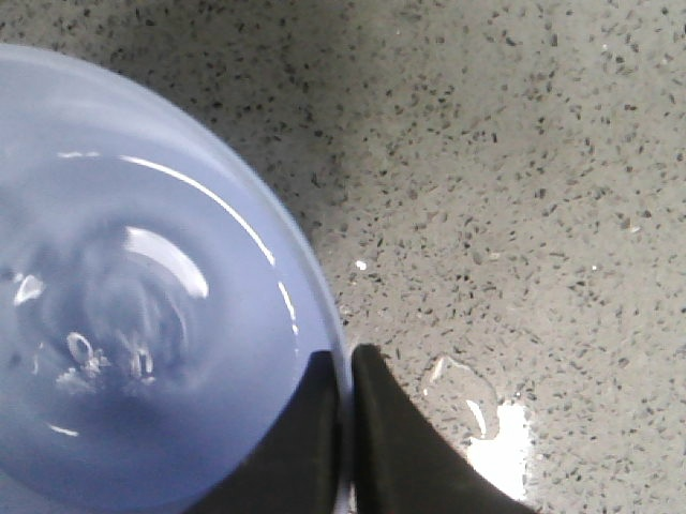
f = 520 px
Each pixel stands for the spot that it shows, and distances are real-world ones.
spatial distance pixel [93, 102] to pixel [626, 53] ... 15.2 cm
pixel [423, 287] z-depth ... 17.4 cm
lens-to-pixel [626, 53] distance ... 16.1 cm
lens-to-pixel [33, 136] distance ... 13.1 cm
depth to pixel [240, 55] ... 16.8 cm
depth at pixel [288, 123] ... 17.0 cm
